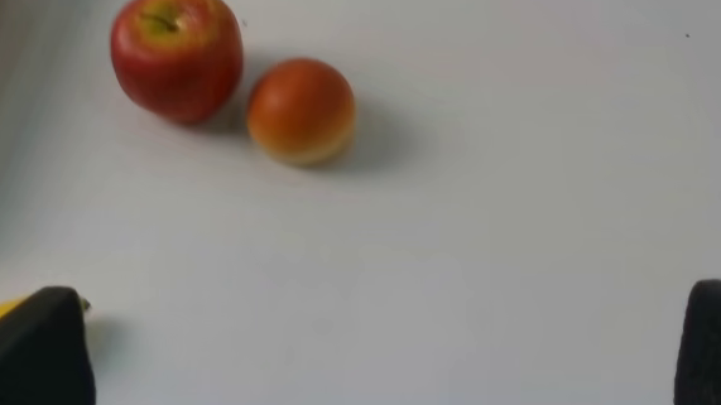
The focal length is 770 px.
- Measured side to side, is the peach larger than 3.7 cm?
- yes
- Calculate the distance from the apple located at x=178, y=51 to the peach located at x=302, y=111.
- about 7.9 cm
